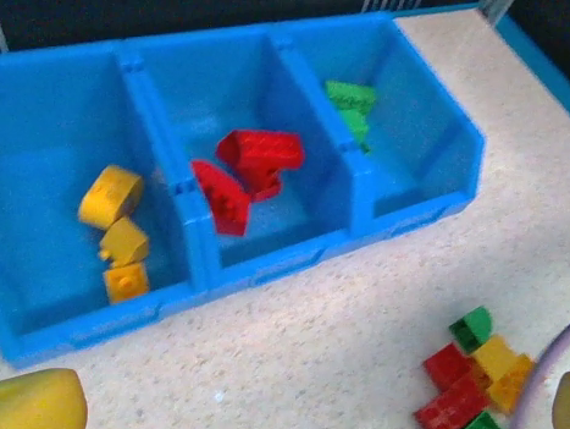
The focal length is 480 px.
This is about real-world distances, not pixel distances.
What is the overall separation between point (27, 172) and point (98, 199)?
9.9 centimetres

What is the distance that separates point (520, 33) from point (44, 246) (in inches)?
32.67

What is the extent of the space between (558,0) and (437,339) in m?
0.632

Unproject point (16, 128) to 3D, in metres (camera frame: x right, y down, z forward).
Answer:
(-0.250, -0.080, 0.455)

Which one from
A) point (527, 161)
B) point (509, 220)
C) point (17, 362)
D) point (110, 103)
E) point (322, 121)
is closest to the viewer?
point (17, 362)

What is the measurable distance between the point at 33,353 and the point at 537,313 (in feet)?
1.609

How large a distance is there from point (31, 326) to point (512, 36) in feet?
2.824

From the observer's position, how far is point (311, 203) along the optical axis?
0.507 metres

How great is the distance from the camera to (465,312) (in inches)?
19.46

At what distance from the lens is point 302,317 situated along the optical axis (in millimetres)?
456

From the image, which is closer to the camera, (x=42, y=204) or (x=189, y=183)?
(x=189, y=183)

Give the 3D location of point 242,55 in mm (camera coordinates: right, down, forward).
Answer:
(-45, -167, 506)

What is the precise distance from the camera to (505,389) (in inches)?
17.05

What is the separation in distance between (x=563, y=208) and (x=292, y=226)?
0.374 meters

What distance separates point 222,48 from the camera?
487 mm

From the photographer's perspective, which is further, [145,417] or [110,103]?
[110,103]

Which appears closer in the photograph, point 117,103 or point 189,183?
point 189,183

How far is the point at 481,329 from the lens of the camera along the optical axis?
1.484 ft

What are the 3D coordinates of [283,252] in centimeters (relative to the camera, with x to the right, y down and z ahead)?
(-0.1, 3.4, 42.6)

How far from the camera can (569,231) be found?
58.6 centimetres

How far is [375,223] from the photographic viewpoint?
46.0 cm

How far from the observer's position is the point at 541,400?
45.4 cm

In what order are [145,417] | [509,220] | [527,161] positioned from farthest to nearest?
[527,161]
[509,220]
[145,417]
